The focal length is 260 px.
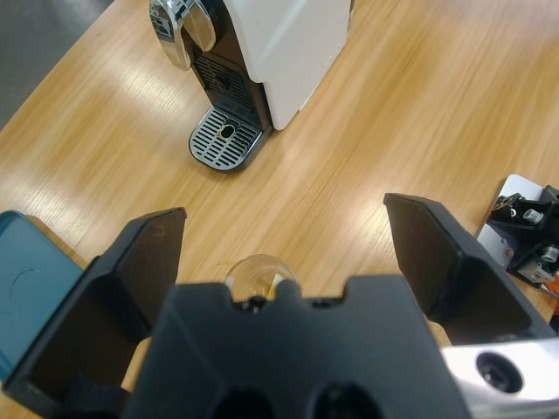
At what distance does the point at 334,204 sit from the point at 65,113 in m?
0.444

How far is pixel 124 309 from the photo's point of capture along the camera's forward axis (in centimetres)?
7.9

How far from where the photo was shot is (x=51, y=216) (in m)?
0.367

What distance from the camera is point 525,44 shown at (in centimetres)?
35.5

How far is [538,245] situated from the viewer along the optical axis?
0.847 feet

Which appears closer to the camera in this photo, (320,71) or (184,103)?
(320,71)

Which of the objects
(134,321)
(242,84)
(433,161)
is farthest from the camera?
(433,161)

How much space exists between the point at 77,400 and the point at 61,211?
1.373ft

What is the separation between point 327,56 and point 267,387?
39.8cm

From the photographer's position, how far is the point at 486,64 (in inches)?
13.90

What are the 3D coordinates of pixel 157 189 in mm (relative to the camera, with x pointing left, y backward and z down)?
(177, -359, -51)

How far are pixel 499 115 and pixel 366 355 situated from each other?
42.8 cm

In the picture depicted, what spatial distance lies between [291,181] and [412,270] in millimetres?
259

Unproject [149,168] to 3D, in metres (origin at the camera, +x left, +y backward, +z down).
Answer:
(0.192, -0.368, -0.082)

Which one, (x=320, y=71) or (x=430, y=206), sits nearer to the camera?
(x=430, y=206)

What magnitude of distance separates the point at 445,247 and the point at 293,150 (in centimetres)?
29.7

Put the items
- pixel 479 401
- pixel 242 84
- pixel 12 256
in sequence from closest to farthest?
pixel 479 401
pixel 242 84
pixel 12 256

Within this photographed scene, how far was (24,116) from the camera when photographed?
16.27 inches

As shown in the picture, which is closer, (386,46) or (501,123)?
(501,123)

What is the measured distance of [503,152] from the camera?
0.323 metres

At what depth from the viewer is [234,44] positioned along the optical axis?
21.6 centimetres

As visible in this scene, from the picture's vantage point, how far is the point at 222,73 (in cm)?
26.7

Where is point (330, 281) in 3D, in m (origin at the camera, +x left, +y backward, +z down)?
(-0.054, -0.310, 0.066)
